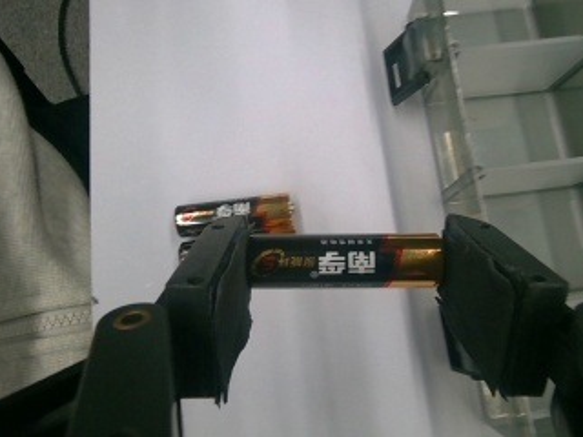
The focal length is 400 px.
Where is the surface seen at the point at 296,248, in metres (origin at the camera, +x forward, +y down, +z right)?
(0.087, 0.007, 0.001)

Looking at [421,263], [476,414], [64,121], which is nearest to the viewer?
[421,263]

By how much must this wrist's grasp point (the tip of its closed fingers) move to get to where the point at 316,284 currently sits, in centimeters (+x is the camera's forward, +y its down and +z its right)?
(-2.4, 0.8, -0.9)

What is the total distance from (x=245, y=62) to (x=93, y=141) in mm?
80

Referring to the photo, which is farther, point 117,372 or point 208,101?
point 208,101

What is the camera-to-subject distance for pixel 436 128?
0.18m

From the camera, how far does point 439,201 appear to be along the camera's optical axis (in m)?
0.18

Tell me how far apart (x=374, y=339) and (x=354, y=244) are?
9.7 centimetres

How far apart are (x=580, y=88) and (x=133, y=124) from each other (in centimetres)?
20.2

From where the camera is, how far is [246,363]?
6.62 inches

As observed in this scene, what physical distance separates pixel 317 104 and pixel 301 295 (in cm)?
9.0

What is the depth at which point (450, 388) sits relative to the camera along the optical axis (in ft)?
0.54

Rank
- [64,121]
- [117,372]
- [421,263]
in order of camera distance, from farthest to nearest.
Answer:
[64,121]
[421,263]
[117,372]

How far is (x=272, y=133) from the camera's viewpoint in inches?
7.33

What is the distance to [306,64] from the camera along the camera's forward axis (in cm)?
19.2

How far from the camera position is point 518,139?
18.1 cm

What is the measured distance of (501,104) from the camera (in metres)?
0.18

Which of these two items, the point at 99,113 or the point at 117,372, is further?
the point at 99,113

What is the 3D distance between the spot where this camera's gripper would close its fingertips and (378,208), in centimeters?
7.2

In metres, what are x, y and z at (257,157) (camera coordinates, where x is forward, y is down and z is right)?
(0.184, -0.028, -0.015)

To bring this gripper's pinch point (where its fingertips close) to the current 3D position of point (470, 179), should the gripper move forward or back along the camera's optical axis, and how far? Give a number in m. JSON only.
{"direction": "forward", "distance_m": 0.025}

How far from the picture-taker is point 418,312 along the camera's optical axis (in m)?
0.17

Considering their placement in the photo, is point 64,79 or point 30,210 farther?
point 64,79

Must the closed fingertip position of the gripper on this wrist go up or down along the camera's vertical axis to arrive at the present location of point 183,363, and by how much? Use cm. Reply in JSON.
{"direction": "down", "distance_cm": 1.7}

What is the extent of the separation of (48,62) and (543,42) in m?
1.04

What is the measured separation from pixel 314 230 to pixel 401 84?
0.248ft

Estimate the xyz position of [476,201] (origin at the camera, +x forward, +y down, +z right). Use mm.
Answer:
(134, -6, 64)
